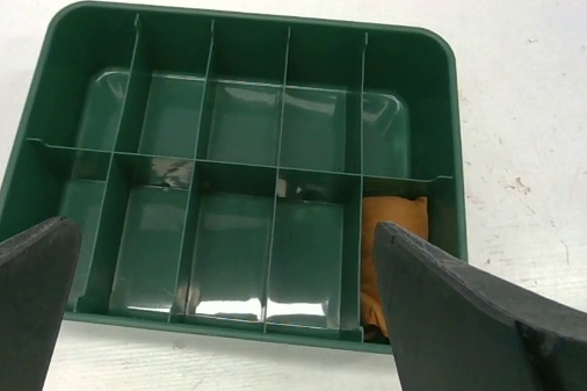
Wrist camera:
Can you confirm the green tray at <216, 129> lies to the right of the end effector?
No.
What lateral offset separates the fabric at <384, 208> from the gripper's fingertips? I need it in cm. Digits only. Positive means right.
+11.0
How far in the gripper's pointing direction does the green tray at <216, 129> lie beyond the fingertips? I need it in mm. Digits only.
228
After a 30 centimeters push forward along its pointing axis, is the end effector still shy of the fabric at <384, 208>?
No.
